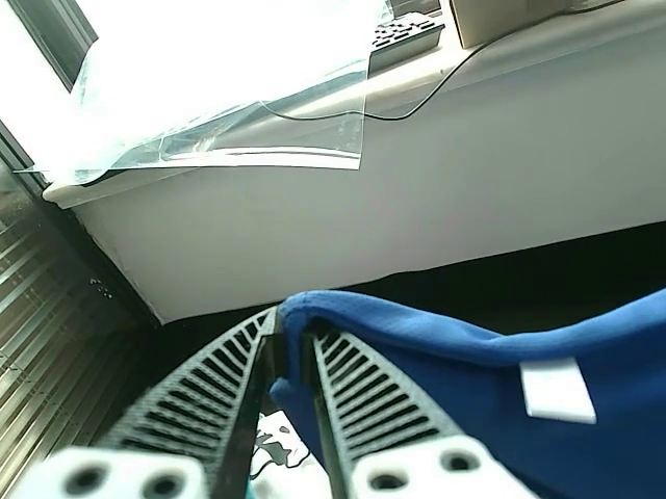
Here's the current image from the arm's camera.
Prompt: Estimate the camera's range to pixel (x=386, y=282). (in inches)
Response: 25.4 in

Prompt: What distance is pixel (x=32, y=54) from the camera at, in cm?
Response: 68.3 cm

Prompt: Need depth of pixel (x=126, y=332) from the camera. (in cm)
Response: 73.5 cm

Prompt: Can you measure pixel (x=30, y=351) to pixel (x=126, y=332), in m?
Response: 0.164 m

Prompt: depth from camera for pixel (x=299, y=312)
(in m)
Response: 0.129 m

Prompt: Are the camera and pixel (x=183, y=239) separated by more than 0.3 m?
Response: yes

